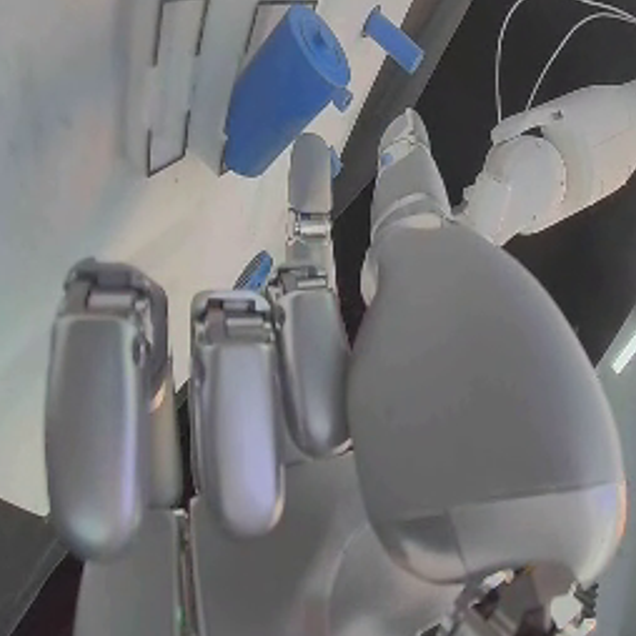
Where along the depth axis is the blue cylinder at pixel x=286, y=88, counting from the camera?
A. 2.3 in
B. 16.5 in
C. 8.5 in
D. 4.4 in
D.
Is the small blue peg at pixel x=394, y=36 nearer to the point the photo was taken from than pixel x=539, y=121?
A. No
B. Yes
B.
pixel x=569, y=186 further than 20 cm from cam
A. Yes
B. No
A.
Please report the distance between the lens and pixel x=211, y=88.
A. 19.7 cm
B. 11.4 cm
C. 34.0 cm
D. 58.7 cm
B.
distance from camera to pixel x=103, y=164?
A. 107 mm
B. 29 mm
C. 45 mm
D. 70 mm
A.
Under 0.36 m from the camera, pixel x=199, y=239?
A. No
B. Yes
B.
